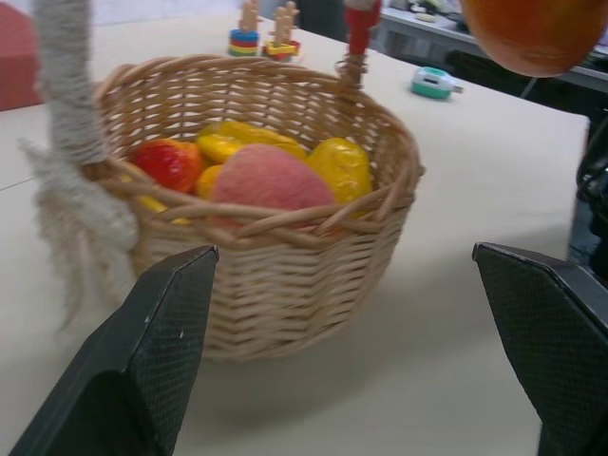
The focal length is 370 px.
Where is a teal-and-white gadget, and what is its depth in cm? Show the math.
Pixel: (434, 83)
Endpoints: (412, 78), (462, 90)
Size in the image = √((462 − 412)² + (90 − 78)²) = 51 px
Physical size ≈ 8.8 cm
Depth = focal length × physical size / size in the image = 370 × 8.8 / 51 = 63.8 cm
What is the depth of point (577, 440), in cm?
6.4
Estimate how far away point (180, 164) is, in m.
0.258
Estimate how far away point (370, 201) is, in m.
0.168
